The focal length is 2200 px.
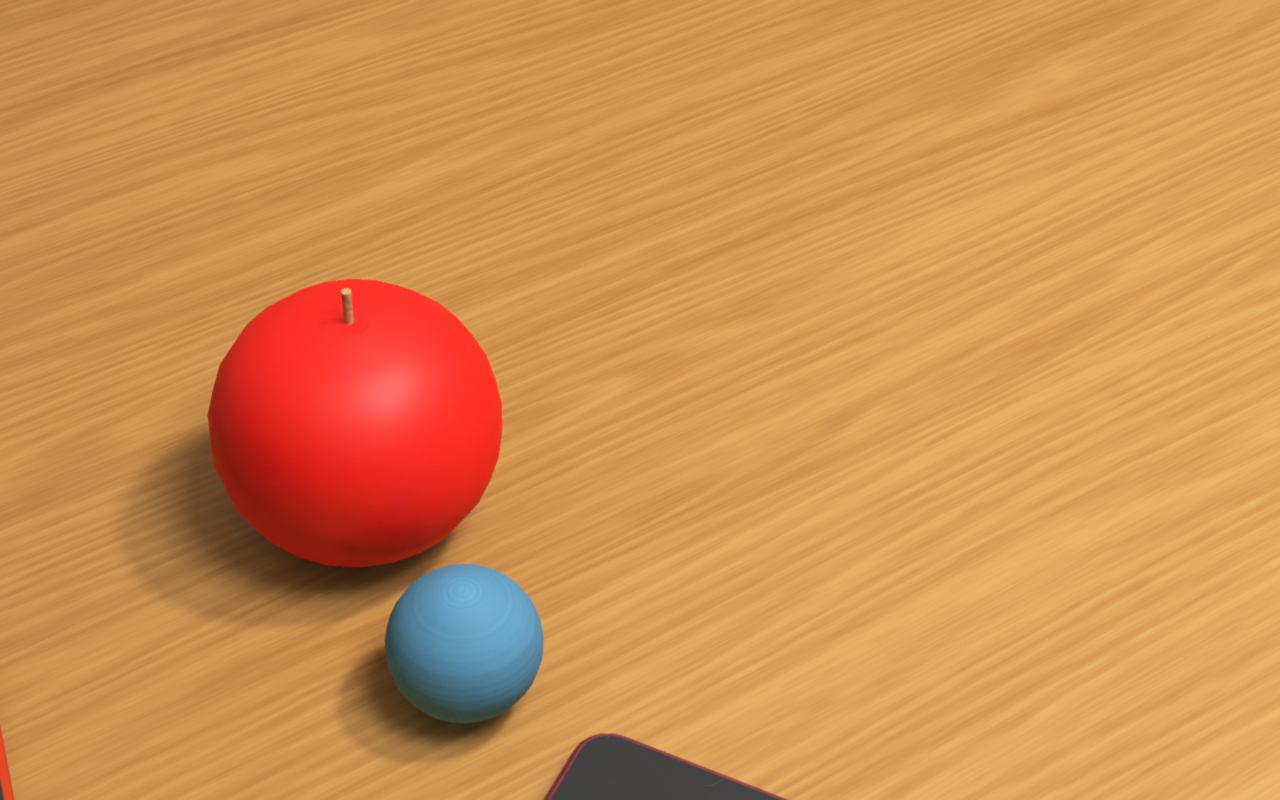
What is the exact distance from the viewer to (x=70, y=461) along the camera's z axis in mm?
624

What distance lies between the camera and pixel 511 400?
0.65 metres

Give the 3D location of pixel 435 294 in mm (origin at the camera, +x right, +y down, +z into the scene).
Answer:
(-63, -33, 681)

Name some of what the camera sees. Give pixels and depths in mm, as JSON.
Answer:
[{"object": "ball", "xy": [464, 643], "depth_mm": 534}]

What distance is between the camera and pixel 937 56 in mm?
784

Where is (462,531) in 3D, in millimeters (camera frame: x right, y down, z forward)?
(-49, 36, 609)

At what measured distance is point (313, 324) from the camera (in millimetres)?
563

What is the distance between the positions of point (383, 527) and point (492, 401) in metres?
0.04

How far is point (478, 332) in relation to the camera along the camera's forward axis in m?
0.67

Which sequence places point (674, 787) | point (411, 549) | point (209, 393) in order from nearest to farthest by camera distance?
point (674, 787)
point (411, 549)
point (209, 393)

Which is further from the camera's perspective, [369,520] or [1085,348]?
[1085,348]

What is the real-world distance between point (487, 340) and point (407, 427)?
117mm

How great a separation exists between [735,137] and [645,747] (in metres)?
0.27

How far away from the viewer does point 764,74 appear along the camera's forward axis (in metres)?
0.77

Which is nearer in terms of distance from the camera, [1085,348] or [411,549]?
[411,549]

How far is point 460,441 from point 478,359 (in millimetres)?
26

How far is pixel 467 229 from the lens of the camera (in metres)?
0.70

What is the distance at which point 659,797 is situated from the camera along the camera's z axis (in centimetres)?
53.6
